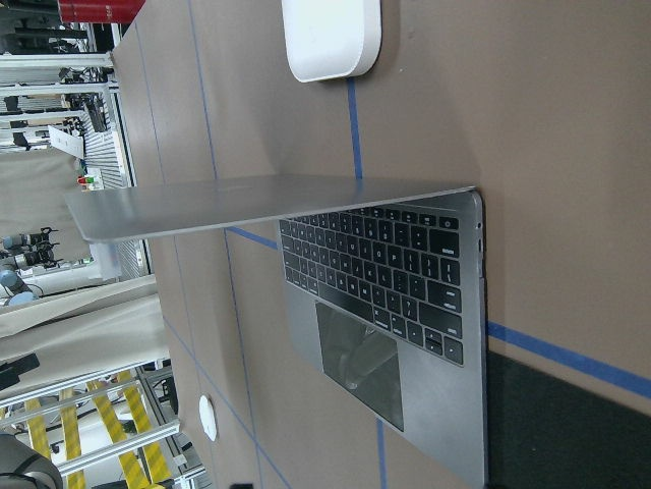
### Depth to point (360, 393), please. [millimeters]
Roughly 450 millimeters.

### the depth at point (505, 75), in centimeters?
Roughly 25.3 centimeters from the viewpoint.

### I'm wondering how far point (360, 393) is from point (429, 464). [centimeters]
That's roughly 9.0 centimeters.

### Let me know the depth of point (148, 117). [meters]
About 1.080 meters from the camera.

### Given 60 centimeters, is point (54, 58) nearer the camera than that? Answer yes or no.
No.

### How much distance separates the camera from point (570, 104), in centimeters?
Point (570, 104) sits about 22.5 centimeters away.

